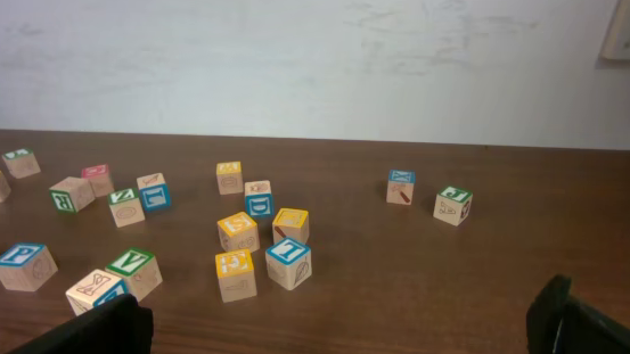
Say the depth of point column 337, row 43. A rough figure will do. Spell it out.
Five hundred fifty-six millimetres.

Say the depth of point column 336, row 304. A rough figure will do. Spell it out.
Three hundred fifteen millimetres.

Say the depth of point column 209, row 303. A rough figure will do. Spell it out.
Three hundred twenty millimetres.

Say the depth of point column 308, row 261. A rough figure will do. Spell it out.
Three hundred thirty-four millimetres.

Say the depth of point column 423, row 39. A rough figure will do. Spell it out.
Five hundred thirty-nine millimetres.

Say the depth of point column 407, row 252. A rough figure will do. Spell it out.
Three hundred seventy-four millimetres.

